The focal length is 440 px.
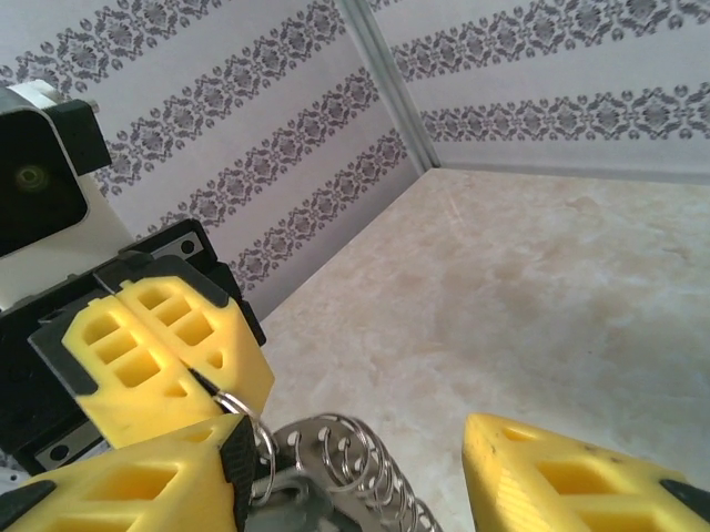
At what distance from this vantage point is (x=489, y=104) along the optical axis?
721 millimetres

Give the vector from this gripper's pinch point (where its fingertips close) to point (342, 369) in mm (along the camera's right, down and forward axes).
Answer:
(-18, 96, 487)

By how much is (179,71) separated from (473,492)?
739 mm

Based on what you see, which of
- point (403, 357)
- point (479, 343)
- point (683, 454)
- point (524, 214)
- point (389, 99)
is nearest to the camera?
point (683, 454)

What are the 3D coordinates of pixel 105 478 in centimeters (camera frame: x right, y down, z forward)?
(-3.9, 3.2, 6.7)

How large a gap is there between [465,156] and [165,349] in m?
0.815

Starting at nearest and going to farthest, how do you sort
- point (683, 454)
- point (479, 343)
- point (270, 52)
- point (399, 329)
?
point (683, 454) < point (479, 343) < point (399, 329) < point (270, 52)

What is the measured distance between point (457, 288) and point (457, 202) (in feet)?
0.728

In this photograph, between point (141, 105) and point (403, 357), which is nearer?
point (403, 357)

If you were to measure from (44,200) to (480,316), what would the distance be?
18.39 inches

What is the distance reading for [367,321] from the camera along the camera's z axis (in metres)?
0.630

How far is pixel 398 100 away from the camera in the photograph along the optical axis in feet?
2.823

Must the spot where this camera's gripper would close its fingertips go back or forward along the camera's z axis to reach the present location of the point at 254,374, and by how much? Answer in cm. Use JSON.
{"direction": "forward", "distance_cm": 4.0}

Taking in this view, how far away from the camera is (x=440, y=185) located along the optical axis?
826 millimetres

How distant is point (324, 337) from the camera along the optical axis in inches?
25.62

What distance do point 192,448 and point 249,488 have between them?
0.023m

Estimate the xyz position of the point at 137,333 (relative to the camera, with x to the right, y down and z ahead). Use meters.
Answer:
(-0.065, 0.019, 0.130)

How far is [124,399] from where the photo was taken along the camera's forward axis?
11.6 centimetres

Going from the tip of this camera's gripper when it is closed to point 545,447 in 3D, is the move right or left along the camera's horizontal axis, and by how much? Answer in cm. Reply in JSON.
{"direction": "right", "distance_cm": 3.2}

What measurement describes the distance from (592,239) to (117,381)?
0.547 m

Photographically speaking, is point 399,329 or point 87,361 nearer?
point 87,361

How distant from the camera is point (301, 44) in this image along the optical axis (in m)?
0.753

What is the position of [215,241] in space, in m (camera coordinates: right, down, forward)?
(-0.243, -0.052, 0.759)

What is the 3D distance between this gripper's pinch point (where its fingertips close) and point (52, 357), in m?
0.093

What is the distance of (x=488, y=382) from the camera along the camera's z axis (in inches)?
17.85

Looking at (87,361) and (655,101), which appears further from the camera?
(655,101)

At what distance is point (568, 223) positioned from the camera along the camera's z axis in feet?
1.876
